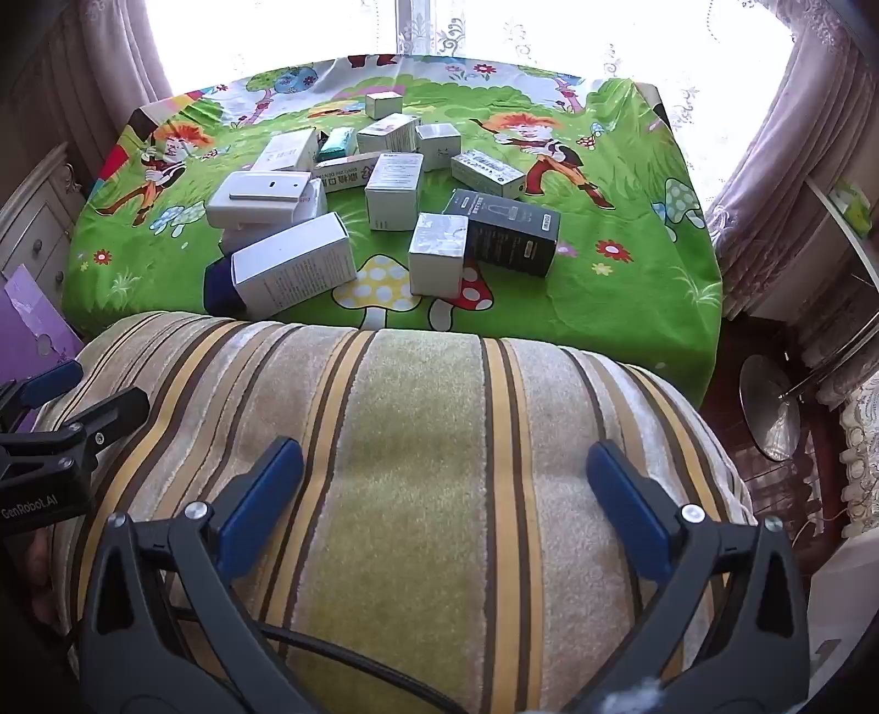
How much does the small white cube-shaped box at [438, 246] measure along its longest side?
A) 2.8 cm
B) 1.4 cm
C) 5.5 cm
C
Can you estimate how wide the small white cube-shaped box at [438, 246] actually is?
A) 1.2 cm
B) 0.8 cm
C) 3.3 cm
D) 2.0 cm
C
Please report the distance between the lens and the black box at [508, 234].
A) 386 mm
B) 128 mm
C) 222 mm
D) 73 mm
C
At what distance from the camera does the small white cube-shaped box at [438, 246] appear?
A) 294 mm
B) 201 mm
B
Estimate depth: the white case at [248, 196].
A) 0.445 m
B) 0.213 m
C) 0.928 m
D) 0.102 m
B
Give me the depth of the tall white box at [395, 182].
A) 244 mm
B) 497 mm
A
